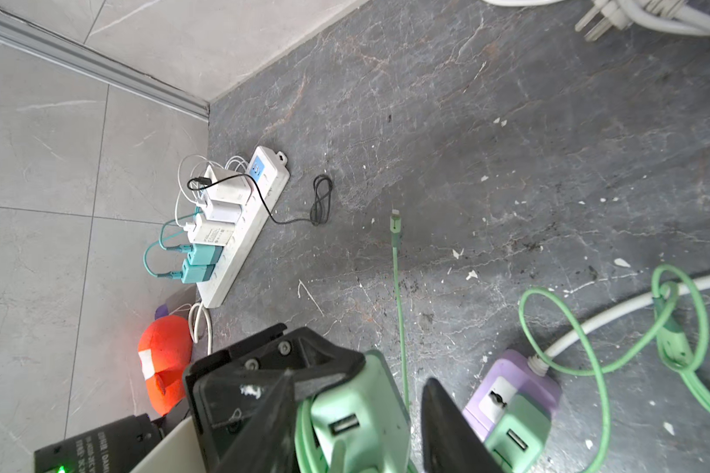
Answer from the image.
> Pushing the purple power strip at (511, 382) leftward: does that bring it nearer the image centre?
yes
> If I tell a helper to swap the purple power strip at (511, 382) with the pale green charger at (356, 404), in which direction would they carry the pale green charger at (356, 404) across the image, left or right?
right
